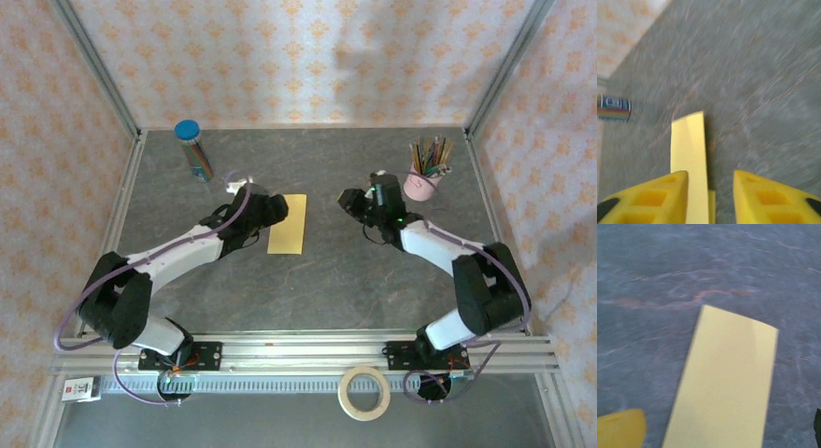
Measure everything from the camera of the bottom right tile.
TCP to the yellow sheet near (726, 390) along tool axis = 4.3 in
